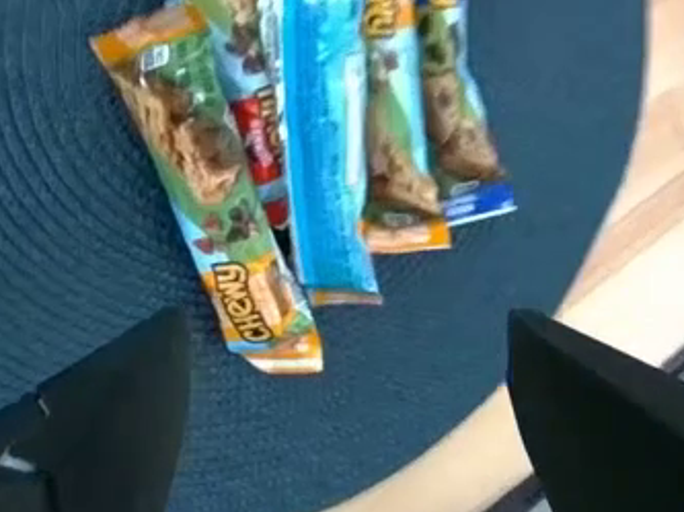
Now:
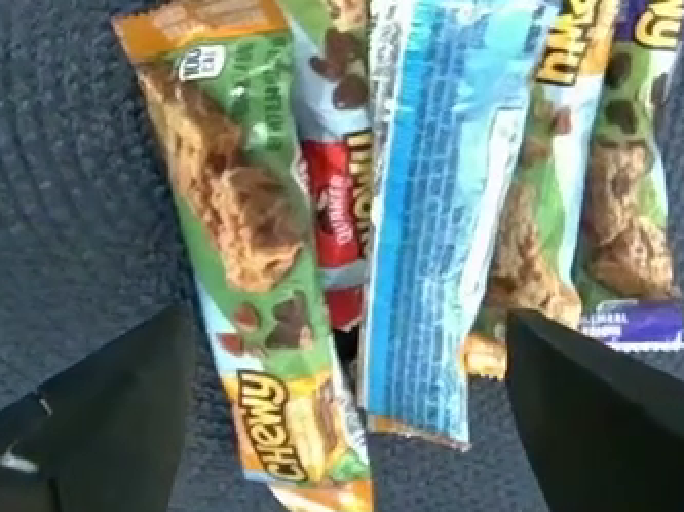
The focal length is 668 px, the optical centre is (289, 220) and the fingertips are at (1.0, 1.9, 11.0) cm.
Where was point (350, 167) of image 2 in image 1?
[262, 112]
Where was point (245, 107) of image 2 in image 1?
[188, 81]
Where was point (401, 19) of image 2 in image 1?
[276, 10]
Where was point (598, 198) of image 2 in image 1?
[432, 112]
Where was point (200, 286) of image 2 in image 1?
[176, 212]
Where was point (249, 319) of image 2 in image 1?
[213, 224]
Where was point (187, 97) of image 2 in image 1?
[149, 81]
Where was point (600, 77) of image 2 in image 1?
[411, 29]
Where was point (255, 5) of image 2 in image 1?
[184, 14]
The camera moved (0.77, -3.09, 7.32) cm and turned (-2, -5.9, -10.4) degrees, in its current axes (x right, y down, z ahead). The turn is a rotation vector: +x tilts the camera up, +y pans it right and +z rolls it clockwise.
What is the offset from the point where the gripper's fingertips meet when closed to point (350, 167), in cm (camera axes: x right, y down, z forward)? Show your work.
Match in image 1: (262, 112)
Lens distortion: small
With the camera's turn undone = (262, 112) rotated by (2, 5.9, 10.4) degrees = (353, 91)
Parallax in y = 91 - 167 = -76 px
Pixels from centre = 91 - 220 = -129 px
Depth = (focal length * move down - pixels from centre * move ahead) / parallax = (668 * (-3.09) - (-129) * 7.32) / (-76) = (-2064.12 - (-944.28)) / (-76) = -1119.84 / (-76) = 14.7 cm
Right of the camera = (x - centre x) * depth / focal length = (350 - 289) * 14.7 / 668 = 1.3 cm
Down from the camera = (y - centre y) * depth / focal length = (167 - 220) * 14.7 / 668 = -1.2 cm
Offset = (right, down, depth) - fingertips = (1.3, -1.2, 14.7) - (1.0, 1.9, 11.0) = (0.3, -3.1, 3.7) cm
Between the fingers? no
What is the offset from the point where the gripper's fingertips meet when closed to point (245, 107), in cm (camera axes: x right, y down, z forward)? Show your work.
Match in image 1: (188, 81)
Lens distortion: small
With the camera's turn undone = (188, 81) rotated by (2, 5.9, 10.4) degrees = (285, 48)
Parallax in y = 48 - 107 = -59 px
Pixels from centre = 48 - 220 = -172 px
Depth = (focal length * move down - pixels from centre * move ahead) / parallax = (668 * (-3.09) - (-172) * 7.32) / (-59) = (-2064.12 - (-1259.04)) / (-59) = -805.08 / (-59) = 13.6 cm
Right of the camera = (x - centre x) * depth / focal length = (245 - 289) * 13.6 / 668 = -0.9 cm
Down from the camera = (y - centre y) * depth / focal length = (107 - 220) * 13.6 / 668 = -2.3 cm
Offset = (right, down, depth) - fingertips = (-0.9, -2.3, 13.6) - (1.0, 1.9, 11.0) = (-1.9, -4.2, 2.6) cm
Between the fingers? no
